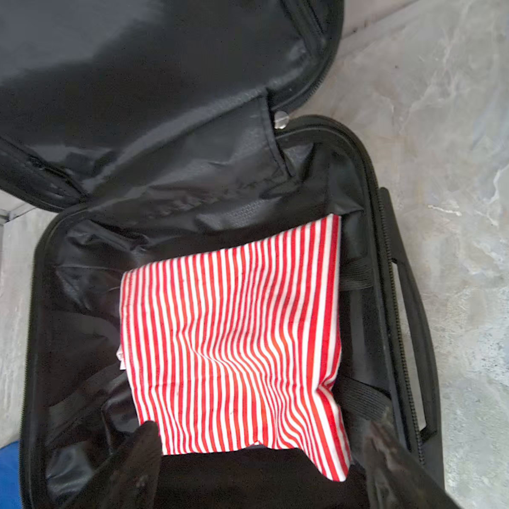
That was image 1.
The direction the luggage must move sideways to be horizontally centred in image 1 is right.
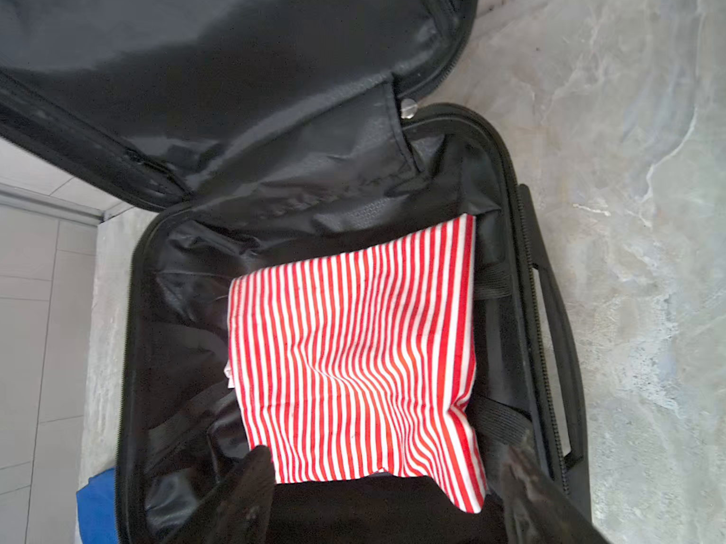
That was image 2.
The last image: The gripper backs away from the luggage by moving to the right.
